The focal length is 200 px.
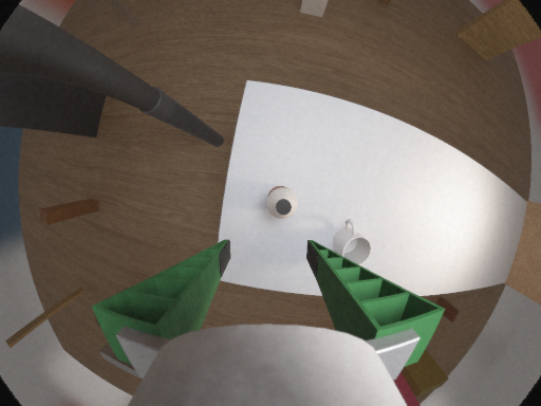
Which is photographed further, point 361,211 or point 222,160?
point 222,160

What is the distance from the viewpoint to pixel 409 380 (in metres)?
1.081

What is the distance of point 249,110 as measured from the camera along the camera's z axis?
1.660 feet

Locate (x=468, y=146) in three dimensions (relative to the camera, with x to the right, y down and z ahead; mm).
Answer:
(2085, -595, 1295)

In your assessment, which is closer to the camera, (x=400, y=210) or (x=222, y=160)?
(x=400, y=210)

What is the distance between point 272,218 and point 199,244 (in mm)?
1077

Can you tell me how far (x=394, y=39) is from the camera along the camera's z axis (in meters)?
1.165

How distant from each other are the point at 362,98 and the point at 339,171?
1.149m

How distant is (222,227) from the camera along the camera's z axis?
0.552 meters

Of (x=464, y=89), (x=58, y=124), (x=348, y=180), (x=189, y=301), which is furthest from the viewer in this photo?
(x=464, y=89)

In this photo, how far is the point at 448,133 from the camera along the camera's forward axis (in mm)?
1287

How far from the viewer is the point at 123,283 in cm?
150.6

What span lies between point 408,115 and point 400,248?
4.405 ft

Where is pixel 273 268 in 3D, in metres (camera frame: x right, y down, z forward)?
(0.008, 0.192, 0.569)

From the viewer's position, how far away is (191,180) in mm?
1365

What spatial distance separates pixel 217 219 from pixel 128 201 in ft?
2.702

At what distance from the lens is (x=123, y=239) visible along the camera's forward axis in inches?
56.59
